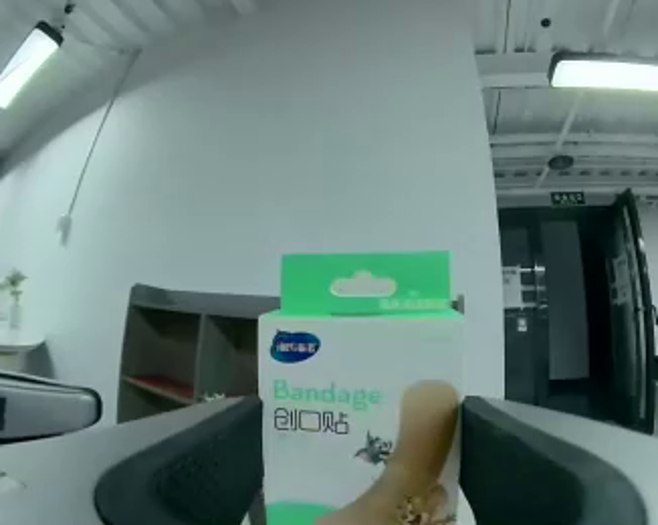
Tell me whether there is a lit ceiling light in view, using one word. Yes
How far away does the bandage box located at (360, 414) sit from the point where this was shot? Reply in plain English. Seen from the camera, the bandage box located at (360, 414) lies at a depth of 8.8 cm.
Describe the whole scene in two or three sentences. A white and green box of bandages is held between two dark gripper fingers in an indoor room. Behind it are a plain pale wall and a low shelving unit with open compartments. A dark doorway stands on the right, and bright lights hang from the ceiling.
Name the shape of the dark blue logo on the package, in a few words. Roughly an oval
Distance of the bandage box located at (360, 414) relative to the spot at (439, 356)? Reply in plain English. In the real scene, the spot at (439, 356) and the bandage box located at (360, 414) are separated by 3.0 cm, point to point.
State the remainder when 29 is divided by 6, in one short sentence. The remainder is 5.
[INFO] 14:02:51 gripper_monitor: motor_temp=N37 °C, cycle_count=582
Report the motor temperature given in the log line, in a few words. N37 °C
